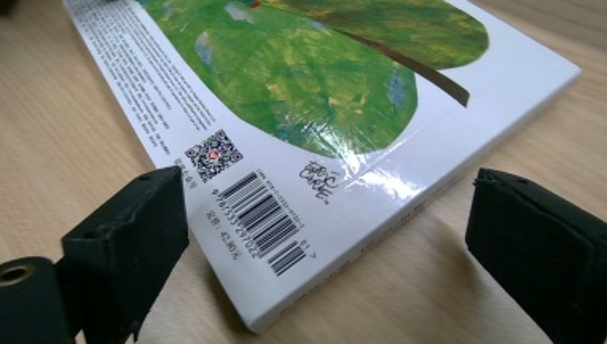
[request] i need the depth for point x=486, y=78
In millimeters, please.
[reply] 120
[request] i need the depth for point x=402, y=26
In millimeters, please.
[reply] 124
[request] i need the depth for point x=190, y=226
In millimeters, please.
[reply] 100
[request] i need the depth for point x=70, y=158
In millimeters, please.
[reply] 131
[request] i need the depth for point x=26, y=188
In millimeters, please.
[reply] 126
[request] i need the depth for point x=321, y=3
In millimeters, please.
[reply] 137
